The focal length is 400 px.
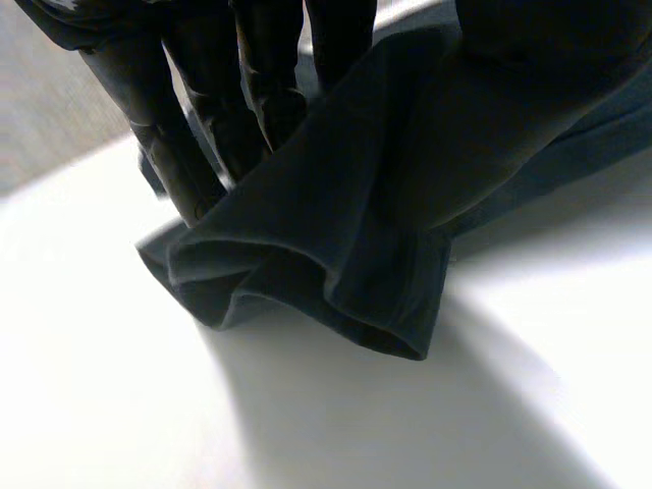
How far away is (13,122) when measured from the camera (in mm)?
611

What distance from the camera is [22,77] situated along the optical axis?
0.591 meters

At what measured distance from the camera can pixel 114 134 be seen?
667 millimetres

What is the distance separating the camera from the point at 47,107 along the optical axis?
2.025 ft

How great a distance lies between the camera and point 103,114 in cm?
64.8

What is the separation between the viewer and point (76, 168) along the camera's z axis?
24.43 inches

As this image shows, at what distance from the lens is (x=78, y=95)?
0.624 meters

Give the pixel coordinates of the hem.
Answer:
(336, 245)

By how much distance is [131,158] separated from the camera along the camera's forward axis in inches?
23.18
